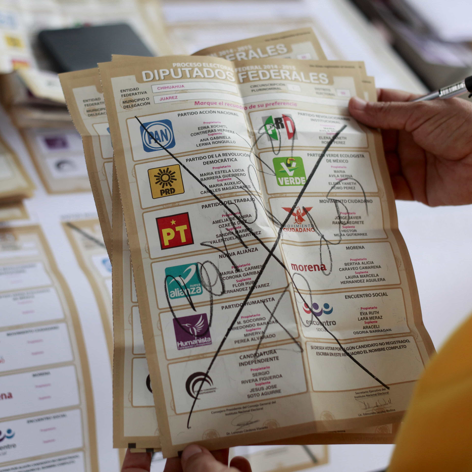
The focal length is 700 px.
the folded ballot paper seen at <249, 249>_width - 7.7 inches
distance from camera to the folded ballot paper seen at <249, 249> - 18.4 inches
